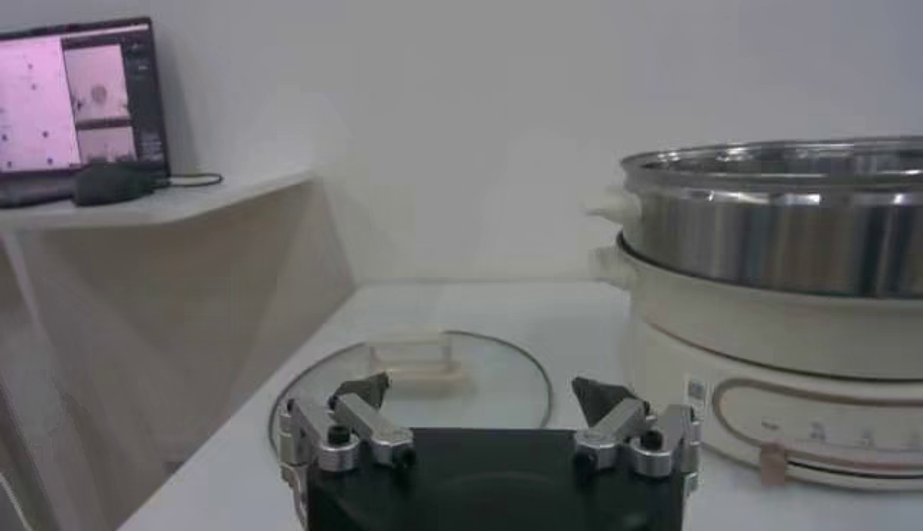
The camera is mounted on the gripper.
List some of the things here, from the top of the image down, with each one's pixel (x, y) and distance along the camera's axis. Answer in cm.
1. laptop: [74, 98]; 77.7 cm
2. stainless steel steamer pot: [827, 217]; 26.9 cm
3. white electric cooker: [775, 287]; 29.5 cm
4. glass pot lid: [446, 378]; 46.9 cm

